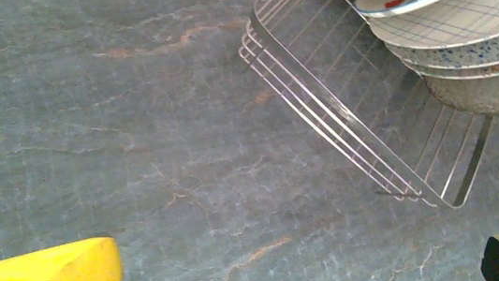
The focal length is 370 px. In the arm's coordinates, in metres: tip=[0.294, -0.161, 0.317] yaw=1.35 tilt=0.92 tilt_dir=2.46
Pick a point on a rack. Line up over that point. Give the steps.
Rack: at (318, 99)
Going straight down, the gripper lands at: (142, 251)
Error right in the image ≈ 0.145 m
Error up in the image ≈ 0.149 m
Image right, in the arm's axes = (cos(yaw), sin(yaw)) = (cos(1.35), sin(1.35)) = (0.219, 0.976)
Image up, in the arm's axes = (-sin(yaw), cos(yaw)) = (-0.976, 0.219)
Move = error right × image right + error up × image up = 0.145 × (0.219, 0.976) + 0.149 × (-0.976, 0.219) = (-0.114, 0.174) m
Target = tip + move = (0.294, -0.161) + (-0.114, 0.174) = (0.180, 0.013) m
Distance to move = √((-0.114)² + 0.174²) = 0.208 m
Lined up before moving (within 0.02 m)? 0.208 ≥ 0.02, so no
